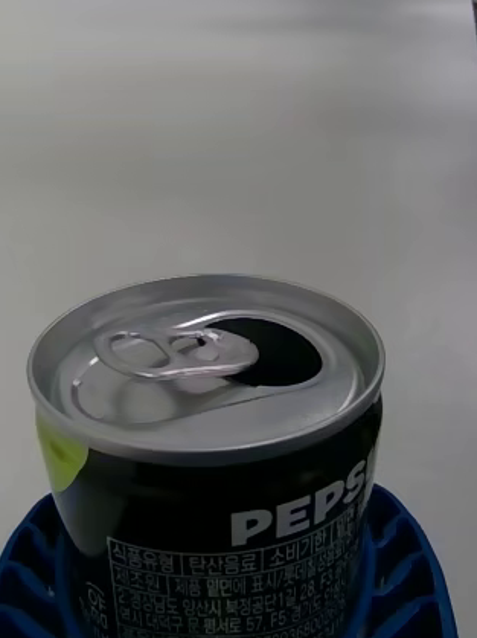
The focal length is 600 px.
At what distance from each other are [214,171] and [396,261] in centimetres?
12.3

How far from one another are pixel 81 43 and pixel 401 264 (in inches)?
14.70

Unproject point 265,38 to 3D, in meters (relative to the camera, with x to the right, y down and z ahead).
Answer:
(0.024, -0.246, 0.516)

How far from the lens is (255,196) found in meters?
0.326

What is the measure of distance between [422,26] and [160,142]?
324mm

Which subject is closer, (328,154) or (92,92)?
(328,154)

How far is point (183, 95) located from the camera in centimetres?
42.6

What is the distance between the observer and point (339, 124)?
393 millimetres

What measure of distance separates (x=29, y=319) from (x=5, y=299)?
0.78 inches

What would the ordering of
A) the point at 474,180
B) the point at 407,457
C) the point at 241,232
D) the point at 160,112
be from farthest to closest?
1. the point at 160,112
2. the point at 474,180
3. the point at 241,232
4. the point at 407,457

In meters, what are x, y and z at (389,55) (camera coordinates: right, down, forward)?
(0.125, -0.218, 0.488)

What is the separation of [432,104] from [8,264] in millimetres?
308

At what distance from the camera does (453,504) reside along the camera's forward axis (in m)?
0.192

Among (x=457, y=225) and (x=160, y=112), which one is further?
(x=160, y=112)

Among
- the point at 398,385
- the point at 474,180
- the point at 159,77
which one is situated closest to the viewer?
the point at 398,385

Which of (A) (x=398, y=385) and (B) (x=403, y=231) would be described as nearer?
(A) (x=398, y=385)

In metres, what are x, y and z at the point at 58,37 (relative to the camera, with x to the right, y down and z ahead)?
(-0.160, -0.250, 0.516)

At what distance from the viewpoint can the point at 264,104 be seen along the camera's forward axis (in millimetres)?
415

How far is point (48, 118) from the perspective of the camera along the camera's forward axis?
396 mm

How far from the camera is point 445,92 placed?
0.434 metres

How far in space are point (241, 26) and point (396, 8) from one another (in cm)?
16.7

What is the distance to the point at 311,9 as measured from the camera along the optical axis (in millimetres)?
581

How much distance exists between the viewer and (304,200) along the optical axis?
323 mm
